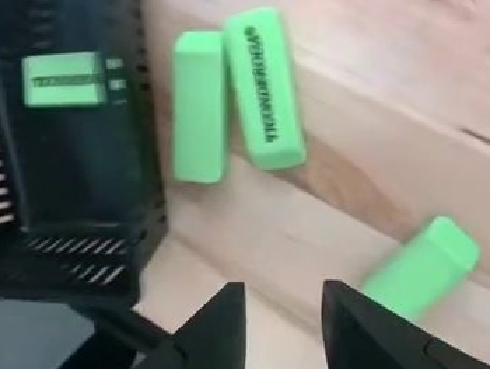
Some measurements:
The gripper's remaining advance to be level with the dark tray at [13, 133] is 0.135 metres.
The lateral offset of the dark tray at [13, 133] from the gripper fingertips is 0.130 metres to the left.
